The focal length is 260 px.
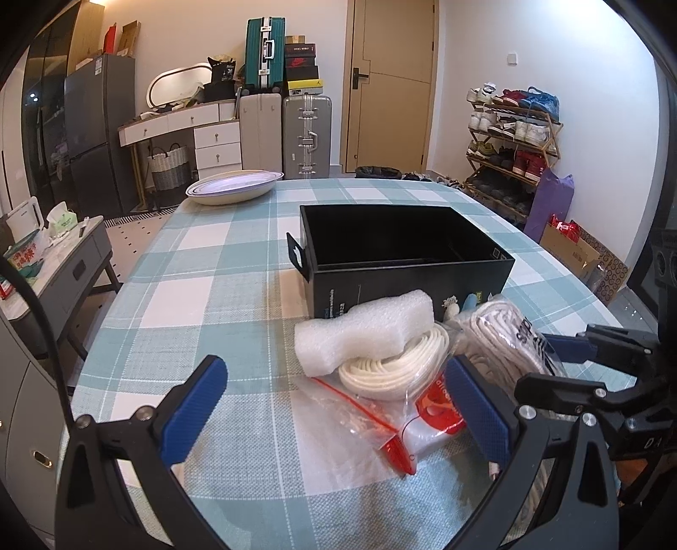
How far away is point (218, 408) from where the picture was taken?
0.151m

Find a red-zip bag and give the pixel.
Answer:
(381,423)

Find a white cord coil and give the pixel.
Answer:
[394,368]

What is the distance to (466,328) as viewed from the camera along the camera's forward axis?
5.13 inches

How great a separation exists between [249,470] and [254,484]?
10mm

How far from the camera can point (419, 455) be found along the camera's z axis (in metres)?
0.119

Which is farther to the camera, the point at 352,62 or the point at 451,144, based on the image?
the point at 451,144

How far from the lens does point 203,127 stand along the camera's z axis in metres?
1.422

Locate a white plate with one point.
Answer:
(233,186)

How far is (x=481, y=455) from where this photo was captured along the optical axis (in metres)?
0.126

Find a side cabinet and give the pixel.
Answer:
[64, 271]

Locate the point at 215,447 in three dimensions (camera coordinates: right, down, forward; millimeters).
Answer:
(-78, 106, 128)

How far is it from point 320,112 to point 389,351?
1.857 meters

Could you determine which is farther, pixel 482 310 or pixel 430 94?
pixel 430 94

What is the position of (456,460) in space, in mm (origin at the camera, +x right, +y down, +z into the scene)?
(78, 117, 126)

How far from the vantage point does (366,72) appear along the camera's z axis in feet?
5.808

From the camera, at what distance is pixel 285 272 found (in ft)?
0.931

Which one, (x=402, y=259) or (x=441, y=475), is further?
(x=402, y=259)

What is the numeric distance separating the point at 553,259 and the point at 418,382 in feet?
1.411

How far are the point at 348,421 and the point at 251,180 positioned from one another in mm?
528

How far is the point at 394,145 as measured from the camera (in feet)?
7.520
